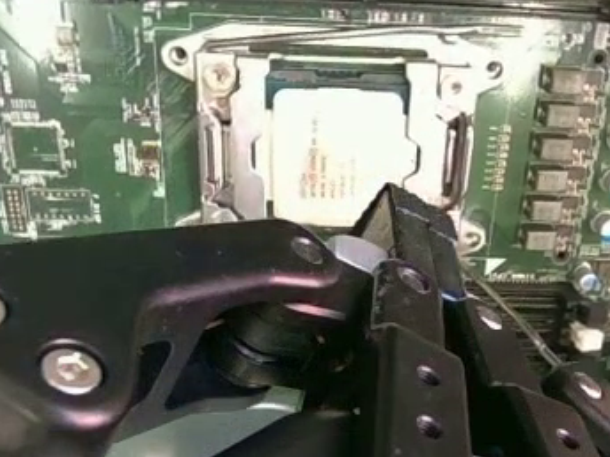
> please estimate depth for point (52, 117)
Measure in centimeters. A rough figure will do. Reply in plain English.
Point (52, 117) lies at roughly 22 centimeters from the camera.
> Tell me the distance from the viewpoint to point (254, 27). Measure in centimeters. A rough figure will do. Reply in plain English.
Measured from the camera, point (254, 27) is 21 centimeters away.
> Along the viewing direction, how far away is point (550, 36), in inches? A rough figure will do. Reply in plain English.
The estimated depth of point (550, 36) from the camera is 8 inches.
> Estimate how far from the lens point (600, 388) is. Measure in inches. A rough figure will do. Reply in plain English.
In this image, the depth of point (600, 388) is roughly 5 inches.
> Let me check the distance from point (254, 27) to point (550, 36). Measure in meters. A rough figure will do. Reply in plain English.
distance from point (254, 27) to point (550, 36) is roughly 0.09 meters
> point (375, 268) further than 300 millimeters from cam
No
